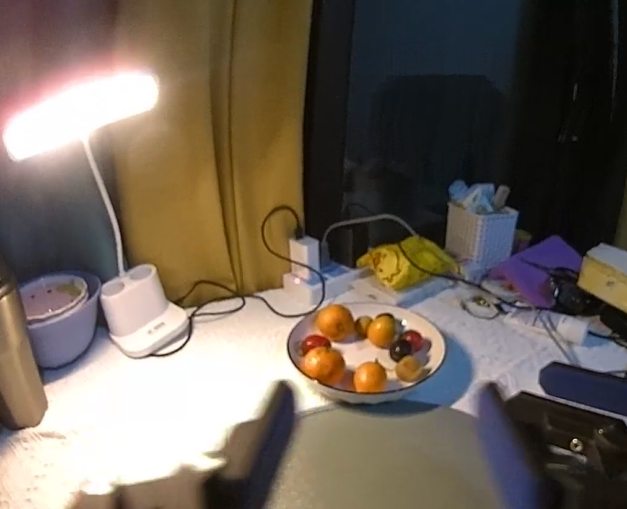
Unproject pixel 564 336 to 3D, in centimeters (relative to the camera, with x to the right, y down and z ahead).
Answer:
(32.8, 10.4, 41.3)

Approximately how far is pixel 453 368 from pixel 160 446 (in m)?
0.33

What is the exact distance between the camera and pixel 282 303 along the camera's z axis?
1.844 ft

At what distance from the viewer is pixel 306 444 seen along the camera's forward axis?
0.31m

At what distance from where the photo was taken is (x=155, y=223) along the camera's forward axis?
48.8 cm

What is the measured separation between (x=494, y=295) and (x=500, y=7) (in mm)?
759

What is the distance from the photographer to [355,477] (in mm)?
268

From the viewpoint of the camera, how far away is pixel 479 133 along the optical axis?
851 mm

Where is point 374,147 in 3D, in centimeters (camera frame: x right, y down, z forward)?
(11.0, -20.5, 69.4)

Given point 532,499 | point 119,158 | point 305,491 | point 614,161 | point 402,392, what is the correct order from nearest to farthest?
point 532,499, point 305,491, point 402,392, point 119,158, point 614,161

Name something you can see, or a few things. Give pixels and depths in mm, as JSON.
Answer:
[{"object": "white plate", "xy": [439, 357], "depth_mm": 380}]

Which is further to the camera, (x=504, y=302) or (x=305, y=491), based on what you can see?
(x=504, y=302)

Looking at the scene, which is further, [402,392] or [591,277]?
[591,277]

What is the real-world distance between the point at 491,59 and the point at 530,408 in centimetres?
92.5

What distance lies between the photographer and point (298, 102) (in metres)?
0.47

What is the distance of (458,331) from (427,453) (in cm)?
22.0

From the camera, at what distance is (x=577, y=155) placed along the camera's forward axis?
909mm

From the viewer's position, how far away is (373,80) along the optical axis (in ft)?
2.09
